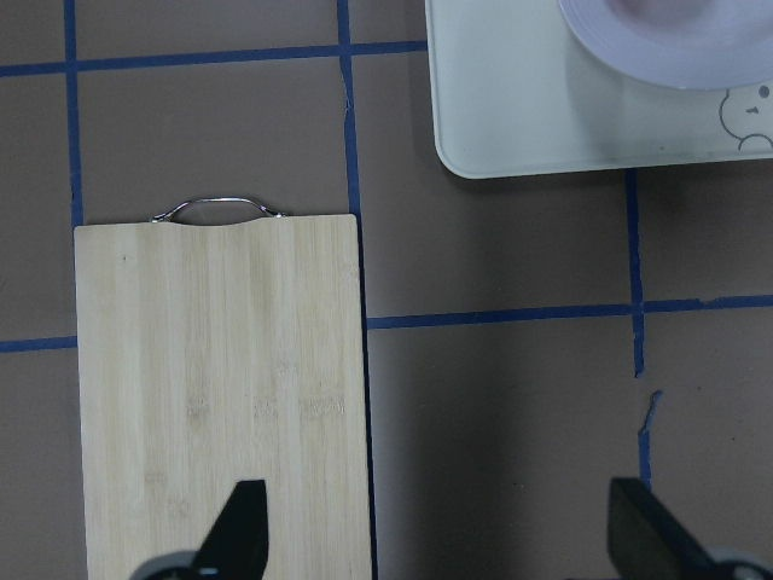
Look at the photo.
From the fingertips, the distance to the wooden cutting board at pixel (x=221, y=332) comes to 13.8 inches.
